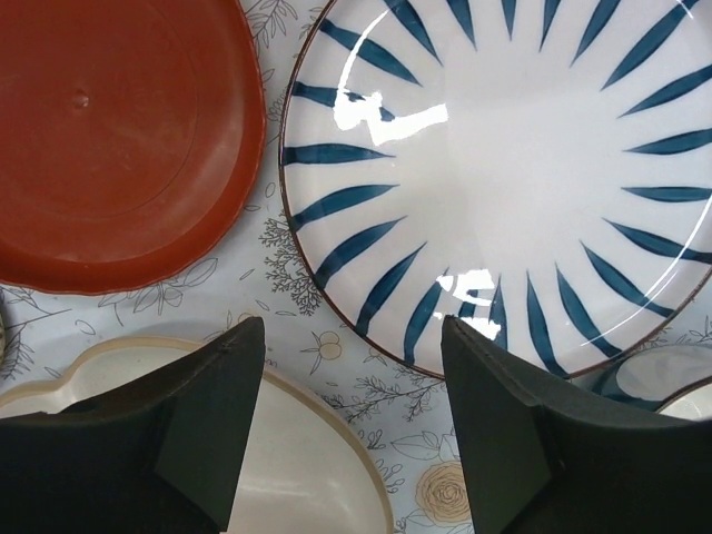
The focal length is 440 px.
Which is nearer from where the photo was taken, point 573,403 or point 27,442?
point 27,442

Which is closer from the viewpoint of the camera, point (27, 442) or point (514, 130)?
point (27, 442)

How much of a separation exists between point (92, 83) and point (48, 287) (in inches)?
3.62

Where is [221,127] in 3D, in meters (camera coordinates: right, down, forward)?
(-0.060, -0.065, 0.195)

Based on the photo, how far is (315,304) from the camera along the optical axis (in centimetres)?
21.4

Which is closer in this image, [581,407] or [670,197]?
[581,407]

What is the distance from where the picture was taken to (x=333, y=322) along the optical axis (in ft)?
0.709

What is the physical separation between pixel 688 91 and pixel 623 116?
1.07 inches

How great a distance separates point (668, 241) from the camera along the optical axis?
0.201 metres

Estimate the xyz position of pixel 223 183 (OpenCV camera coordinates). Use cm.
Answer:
(-6.1, -4.1, 19.9)

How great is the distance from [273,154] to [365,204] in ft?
0.159

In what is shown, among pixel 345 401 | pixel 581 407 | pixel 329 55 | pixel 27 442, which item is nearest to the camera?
pixel 27 442

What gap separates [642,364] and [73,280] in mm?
254

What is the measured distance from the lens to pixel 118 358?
0.598ft

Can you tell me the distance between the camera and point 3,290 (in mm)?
210

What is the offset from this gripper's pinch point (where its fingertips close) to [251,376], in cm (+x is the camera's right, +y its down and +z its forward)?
(-3.0, 1.2, -1.9)

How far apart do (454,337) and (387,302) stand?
0.077m

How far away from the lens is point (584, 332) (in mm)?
208

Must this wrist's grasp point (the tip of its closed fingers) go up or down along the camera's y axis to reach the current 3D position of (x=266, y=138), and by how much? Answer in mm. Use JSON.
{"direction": "up", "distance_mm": 75}

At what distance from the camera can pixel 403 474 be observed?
232 mm

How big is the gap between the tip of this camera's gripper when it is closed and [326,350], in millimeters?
73

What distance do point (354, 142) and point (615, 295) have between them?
0.466 ft

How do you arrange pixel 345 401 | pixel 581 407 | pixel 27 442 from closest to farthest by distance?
pixel 27 442 < pixel 581 407 < pixel 345 401

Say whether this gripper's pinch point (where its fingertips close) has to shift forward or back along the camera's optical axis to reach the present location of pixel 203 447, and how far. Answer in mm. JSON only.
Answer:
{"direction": "back", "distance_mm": 59}

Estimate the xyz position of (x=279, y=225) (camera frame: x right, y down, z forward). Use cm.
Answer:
(-3.6, -2.2, 20.6)

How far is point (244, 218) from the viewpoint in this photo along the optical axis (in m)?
0.206

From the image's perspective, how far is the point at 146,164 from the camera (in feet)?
0.650
